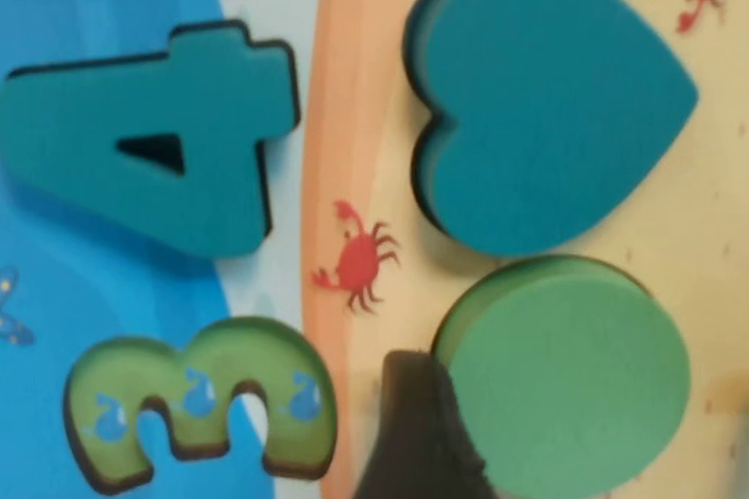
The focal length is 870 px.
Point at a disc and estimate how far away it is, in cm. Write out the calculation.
Pixel: (563, 376)
Opposite edges: (519, 261), (620, 484)
Apparent size = √((620 - 519)² + (484 - 261)²) = 245 px
True size ≈ 3.4 cm
Distance from the camera = focal length × true size / apparent size = 870 × 3.4 / 245 = 12.1 cm
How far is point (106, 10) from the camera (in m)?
0.108
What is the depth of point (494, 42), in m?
0.104
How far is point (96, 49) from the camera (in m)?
0.110
